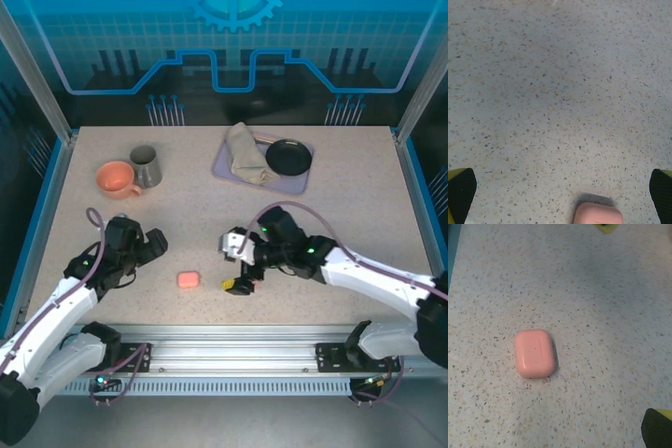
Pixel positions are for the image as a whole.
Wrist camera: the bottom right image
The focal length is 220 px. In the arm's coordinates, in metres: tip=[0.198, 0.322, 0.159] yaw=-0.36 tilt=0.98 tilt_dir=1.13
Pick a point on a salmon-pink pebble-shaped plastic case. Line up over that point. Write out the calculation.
Salmon-pink pebble-shaped plastic case: at (534, 353)
Going straight down, the gripper lands at: (518, 446)
Gap right in the picture ≈ 0.015 m
Gap up in the picture ≈ 0.094 m
Picture right, in the arm's axes = (cos(yaw), sin(yaw)) = (cos(-0.36), sin(-0.36)) = (0.936, -0.352)
Picture up, in the arm's axes = (-sin(yaw), cos(yaw)) = (0.352, 0.936)
Move = gap right × picture right + gap up × picture up = 0.015 × (0.936, -0.352) + 0.094 × (0.352, 0.936) = (0.047, 0.083) m
New position = tip + move = (0.198, 0.322) + (0.047, 0.083) = (0.245, 0.405) m
Distance to move = √(0.047² + 0.083²) = 0.095 m
Lined up before the move (within 0.02 m)? 0.095 ≥ 0.02, so no
